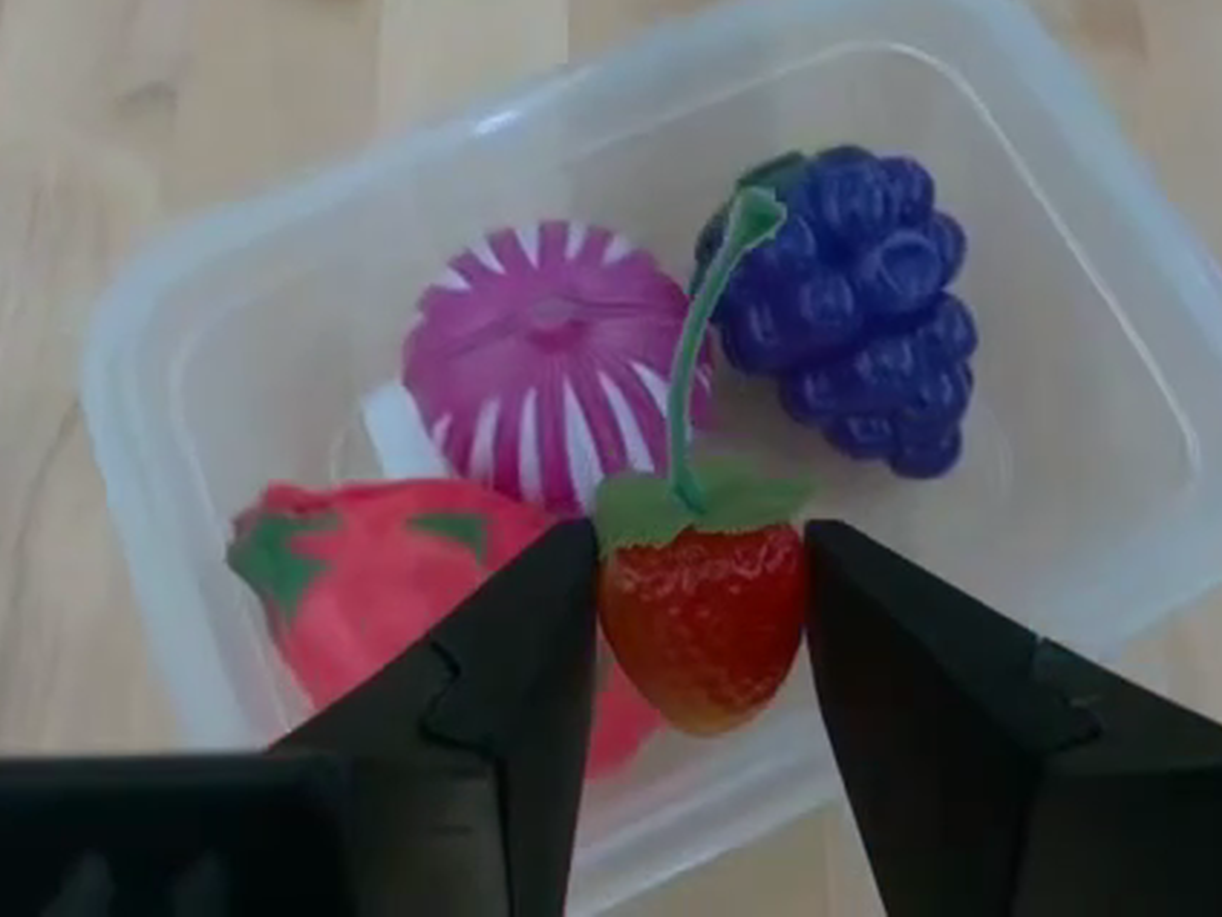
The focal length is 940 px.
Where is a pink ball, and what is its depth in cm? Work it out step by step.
Location: (540, 341)
Endpoints: (523, 498), (560, 220)
Size in the image = √((560 − 523)² + (498 − 220)²) = 280 px
Real size ≈ 4.8 cm
Depth = focal length × real size / size in the image = 940 × 4.8 / 280 = 16.1 cm
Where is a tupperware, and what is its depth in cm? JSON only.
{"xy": [1122, 494], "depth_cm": 19.5}
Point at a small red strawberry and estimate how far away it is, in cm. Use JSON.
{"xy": [701, 595], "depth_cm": 9.6}
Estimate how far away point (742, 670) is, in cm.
9.7
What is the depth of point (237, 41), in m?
0.227
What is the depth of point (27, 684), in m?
0.184
